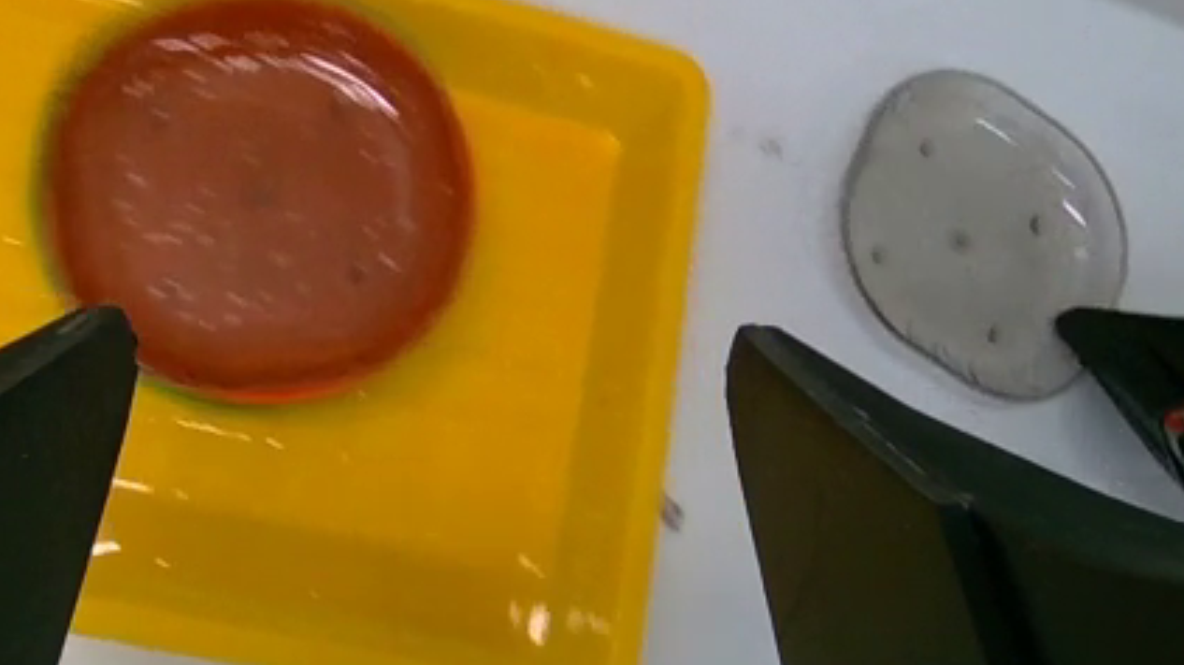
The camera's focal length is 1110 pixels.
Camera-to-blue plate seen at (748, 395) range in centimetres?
not in the image

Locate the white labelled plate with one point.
white labelled plate not found

